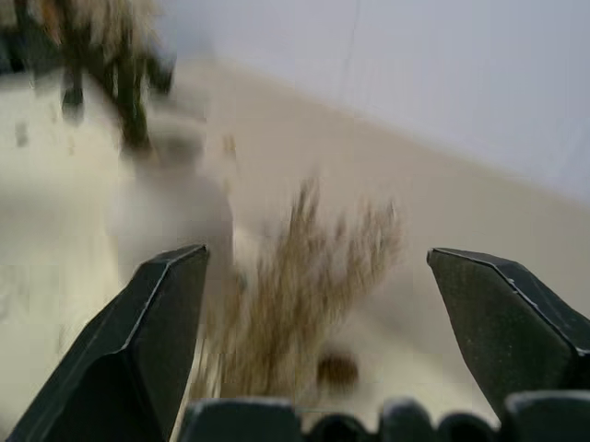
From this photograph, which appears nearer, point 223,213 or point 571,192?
point 223,213

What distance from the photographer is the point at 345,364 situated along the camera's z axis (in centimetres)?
25.2

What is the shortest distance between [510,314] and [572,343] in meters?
0.012

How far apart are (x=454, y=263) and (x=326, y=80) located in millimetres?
681

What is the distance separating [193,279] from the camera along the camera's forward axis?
9.0 cm

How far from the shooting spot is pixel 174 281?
7.6 centimetres

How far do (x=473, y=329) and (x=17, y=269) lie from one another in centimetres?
34.2

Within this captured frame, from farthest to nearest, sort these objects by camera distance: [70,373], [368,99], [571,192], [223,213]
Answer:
1. [368,99]
2. [571,192]
3. [223,213]
4. [70,373]

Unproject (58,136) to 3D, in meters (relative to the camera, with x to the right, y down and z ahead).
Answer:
(-0.320, -0.115, 0.495)

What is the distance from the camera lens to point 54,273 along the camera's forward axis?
11.66 inches

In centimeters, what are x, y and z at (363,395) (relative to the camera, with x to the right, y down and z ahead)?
(4.7, 11.5, 23.7)

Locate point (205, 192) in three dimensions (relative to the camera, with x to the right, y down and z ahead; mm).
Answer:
(-52, -17, 219)

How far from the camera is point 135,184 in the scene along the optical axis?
20.8 cm

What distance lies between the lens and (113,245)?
223 millimetres

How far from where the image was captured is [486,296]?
0.256 feet

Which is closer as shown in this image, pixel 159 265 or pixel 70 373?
pixel 70 373

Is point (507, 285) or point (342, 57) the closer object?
point (507, 285)

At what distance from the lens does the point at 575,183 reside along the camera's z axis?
49.2cm

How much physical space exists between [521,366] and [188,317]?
68 mm

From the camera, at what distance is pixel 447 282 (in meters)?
0.095

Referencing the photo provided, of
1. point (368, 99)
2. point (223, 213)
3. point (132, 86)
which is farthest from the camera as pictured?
point (368, 99)

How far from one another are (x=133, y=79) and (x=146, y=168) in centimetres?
4.9

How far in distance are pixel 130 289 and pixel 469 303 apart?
0.074 metres
